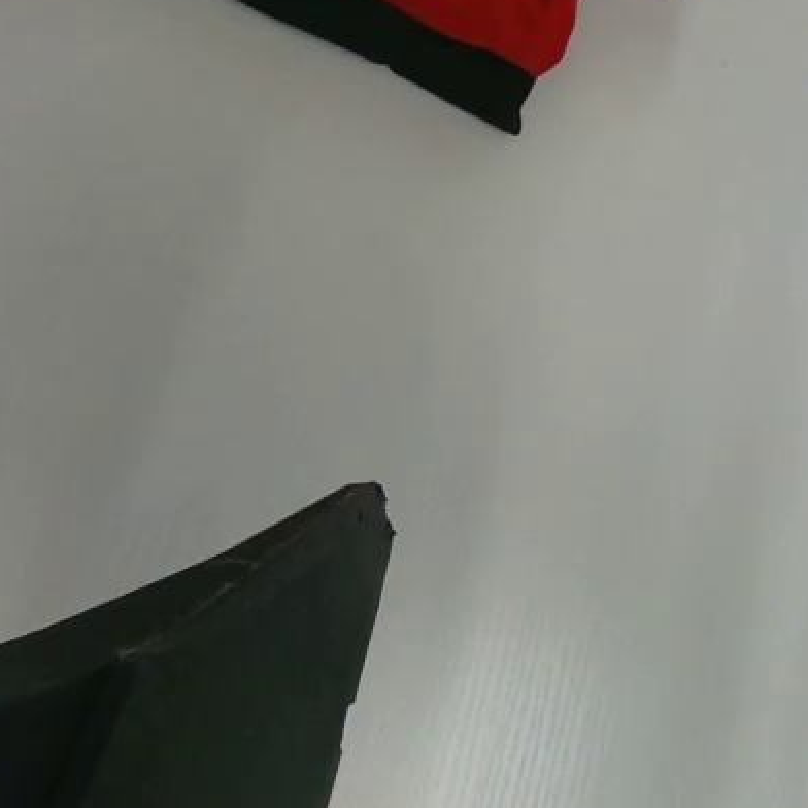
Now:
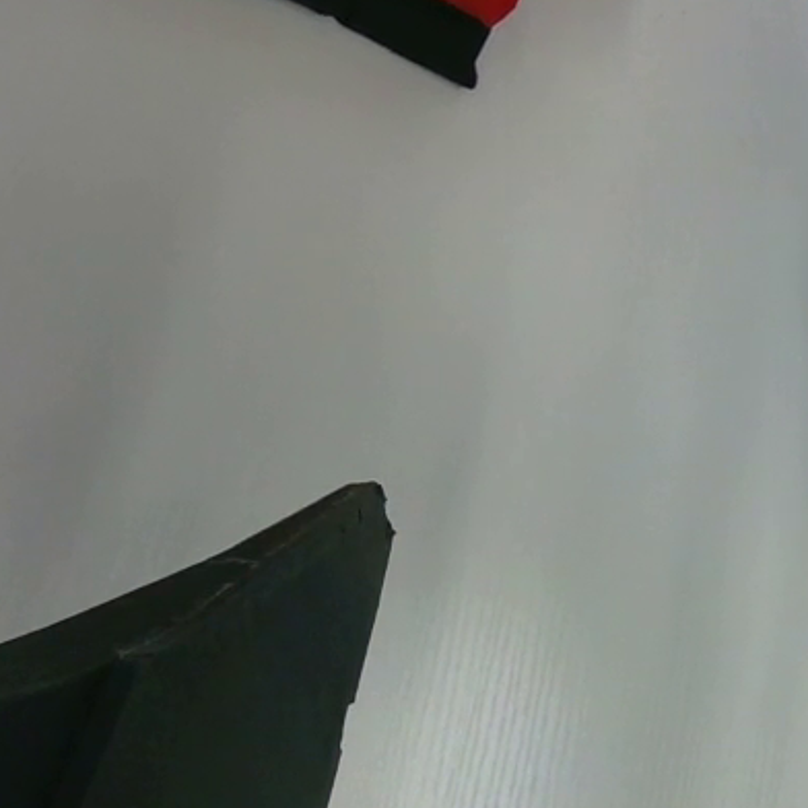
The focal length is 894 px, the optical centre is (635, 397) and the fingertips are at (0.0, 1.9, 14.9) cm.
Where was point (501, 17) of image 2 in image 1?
[547, 69]
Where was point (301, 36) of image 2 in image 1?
[352, 81]
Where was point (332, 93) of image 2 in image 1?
[379, 136]
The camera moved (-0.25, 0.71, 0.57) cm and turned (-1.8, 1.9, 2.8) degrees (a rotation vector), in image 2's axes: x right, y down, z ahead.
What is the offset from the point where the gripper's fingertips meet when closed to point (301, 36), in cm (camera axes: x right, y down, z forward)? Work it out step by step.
In image 1: (352, 81)
Lens distortion: small, but the point shifts too little to triangulate reliably
Estimated depth ≈ 32.4 cm
Right of the camera ≈ -12.2 cm
Down from the camera ≈ -13.2 cm
From the fingertips = (right, down, depth) − fingertips = (-12.2, -13.2, 32.4) − (0.0, 1.9, 14.9) = (-12.2, -15.1, 17.5) cm
Between the fingers? no
